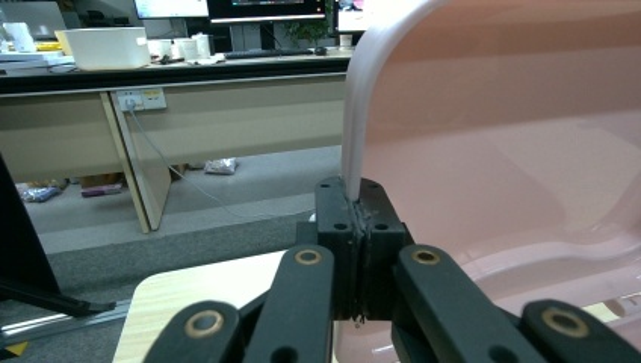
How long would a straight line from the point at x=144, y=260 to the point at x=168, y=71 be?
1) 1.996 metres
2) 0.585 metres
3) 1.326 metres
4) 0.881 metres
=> 4)
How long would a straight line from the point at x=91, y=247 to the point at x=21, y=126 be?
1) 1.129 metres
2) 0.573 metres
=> 2)
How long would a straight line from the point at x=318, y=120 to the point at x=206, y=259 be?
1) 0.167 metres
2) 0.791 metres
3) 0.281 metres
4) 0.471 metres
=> 2)
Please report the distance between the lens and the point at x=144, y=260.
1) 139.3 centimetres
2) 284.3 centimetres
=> 1)
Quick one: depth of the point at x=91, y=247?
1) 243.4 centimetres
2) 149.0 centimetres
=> 2)
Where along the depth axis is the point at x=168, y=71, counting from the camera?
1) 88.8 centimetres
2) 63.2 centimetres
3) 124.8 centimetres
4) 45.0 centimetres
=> 1)
